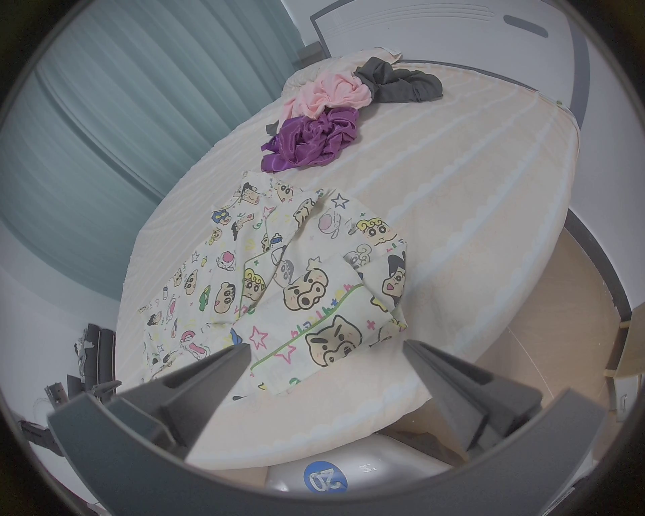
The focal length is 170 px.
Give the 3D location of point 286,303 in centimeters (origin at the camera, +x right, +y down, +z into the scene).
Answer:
(-3.8, 4.8, 17.7)

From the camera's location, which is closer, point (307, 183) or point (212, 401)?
point (212, 401)

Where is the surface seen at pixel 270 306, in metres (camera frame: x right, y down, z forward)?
(-0.056, 0.053, 0.183)

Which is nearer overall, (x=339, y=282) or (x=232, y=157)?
(x=339, y=282)

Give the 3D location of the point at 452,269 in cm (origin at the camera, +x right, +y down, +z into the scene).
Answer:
(13.4, 1.2, 15.3)

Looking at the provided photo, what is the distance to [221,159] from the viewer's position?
0.631 m

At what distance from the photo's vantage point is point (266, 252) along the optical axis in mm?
249

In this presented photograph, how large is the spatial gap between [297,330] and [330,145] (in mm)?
307

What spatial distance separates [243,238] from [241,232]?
0.044 ft

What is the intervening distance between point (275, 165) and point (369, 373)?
0.407 meters

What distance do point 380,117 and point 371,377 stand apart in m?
0.482

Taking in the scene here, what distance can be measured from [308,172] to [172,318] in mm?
424

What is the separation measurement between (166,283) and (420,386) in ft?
1.881

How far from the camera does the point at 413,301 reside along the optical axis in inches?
6.17

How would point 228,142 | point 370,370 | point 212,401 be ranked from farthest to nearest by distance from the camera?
point 228,142 → point 370,370 → point 212,401

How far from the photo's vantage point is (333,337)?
5.85 inches

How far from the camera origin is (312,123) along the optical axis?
0.919ft

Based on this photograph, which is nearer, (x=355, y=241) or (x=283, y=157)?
(x=355, y=241)

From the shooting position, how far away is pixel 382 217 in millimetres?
211

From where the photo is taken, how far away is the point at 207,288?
278 mm

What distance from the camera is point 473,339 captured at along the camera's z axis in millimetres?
123

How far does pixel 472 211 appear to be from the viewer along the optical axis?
0.545 ft

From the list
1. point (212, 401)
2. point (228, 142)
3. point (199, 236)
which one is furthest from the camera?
point (228, 142)
